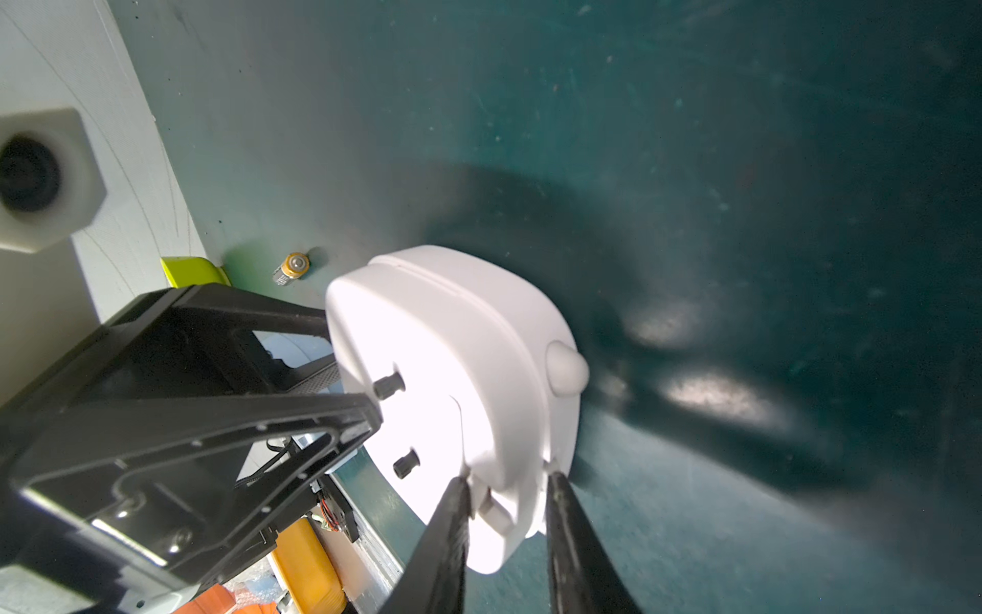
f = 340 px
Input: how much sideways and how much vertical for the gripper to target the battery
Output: To face the battery head-on, the hand should translate 14.2 centimetres left and 0.3 centimetres up.
